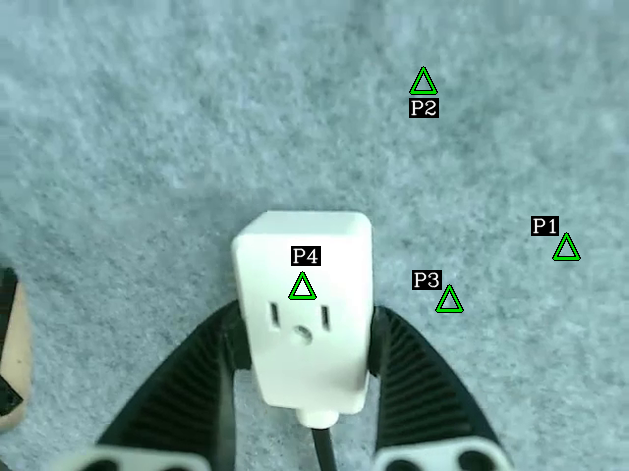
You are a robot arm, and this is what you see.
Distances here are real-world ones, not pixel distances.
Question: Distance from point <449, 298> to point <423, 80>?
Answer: Around 2.2 in.

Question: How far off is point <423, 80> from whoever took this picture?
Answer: Around 3.9 in.

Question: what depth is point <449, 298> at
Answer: Around 4.6 in.

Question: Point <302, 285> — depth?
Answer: Around 3.9 in.

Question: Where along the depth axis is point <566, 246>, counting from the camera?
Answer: Around 4.2 in.

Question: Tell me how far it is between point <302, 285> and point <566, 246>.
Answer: Around 2.5 in.

